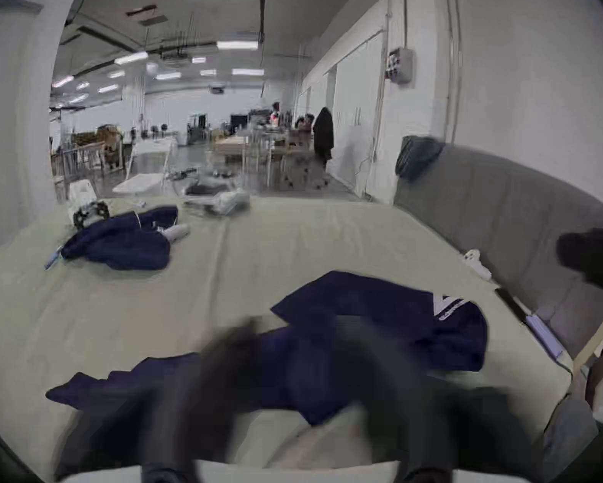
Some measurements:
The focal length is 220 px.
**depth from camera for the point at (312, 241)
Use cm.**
roughly 65.4 centimeters

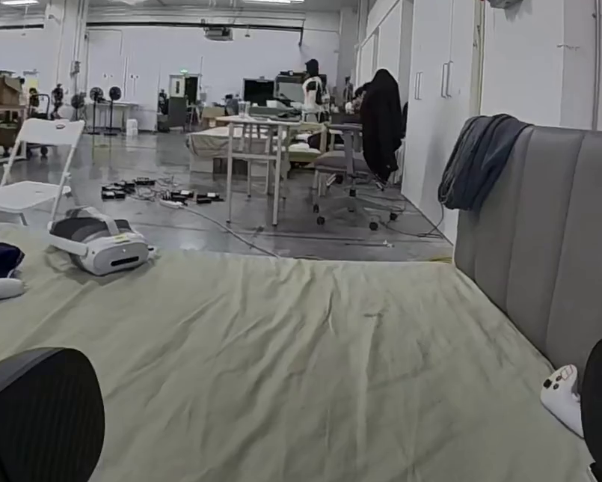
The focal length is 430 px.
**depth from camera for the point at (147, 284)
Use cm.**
roughly 86.9 centimeters

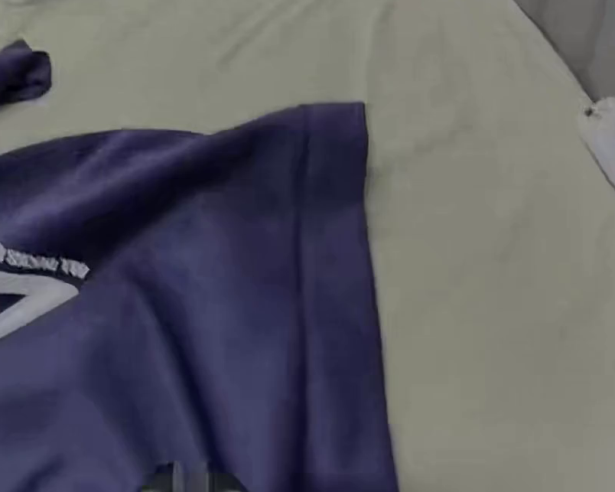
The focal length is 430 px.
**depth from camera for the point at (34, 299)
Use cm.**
roughly 24.3 centimeters

